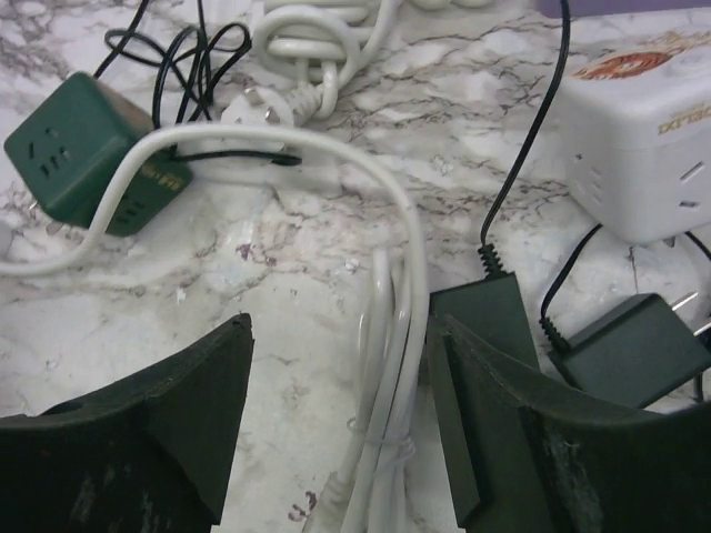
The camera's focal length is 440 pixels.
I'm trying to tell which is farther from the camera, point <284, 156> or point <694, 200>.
Point <284, 156>, I'd say.

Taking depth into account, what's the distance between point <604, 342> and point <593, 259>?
About 45 mm apart.

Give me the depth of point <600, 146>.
Estimated at 156 mm.

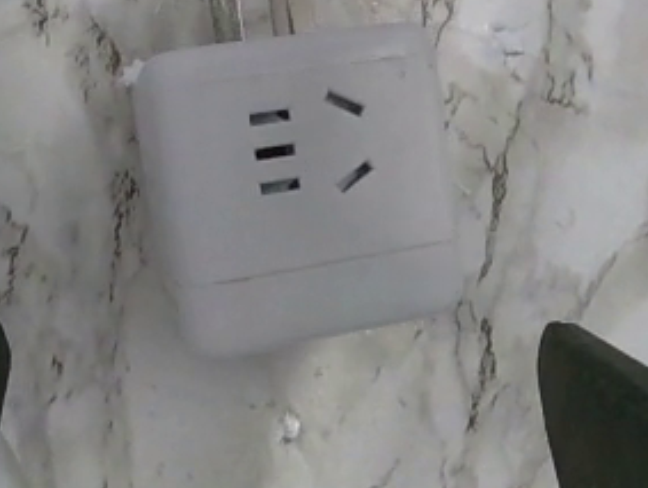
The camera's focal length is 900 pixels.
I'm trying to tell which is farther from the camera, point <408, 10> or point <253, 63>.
Point <408, 10>, I'd say.

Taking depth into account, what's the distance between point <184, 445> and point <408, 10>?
About 123 mm apart.

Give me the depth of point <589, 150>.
Estimated at 243 mm.

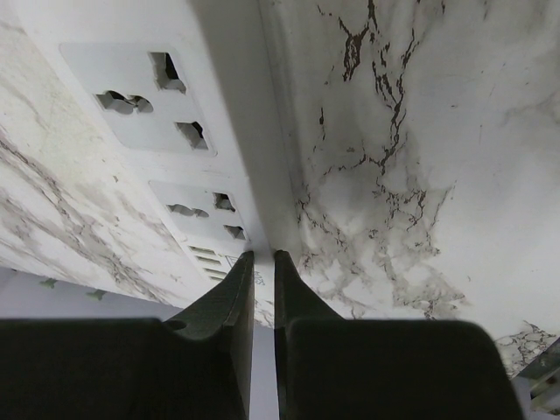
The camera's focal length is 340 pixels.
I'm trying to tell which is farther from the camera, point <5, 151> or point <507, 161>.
Point <5, 151>, I'd say.

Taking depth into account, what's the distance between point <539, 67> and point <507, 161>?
About 32 mm apart.

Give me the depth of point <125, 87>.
Estimated at 87 mm.

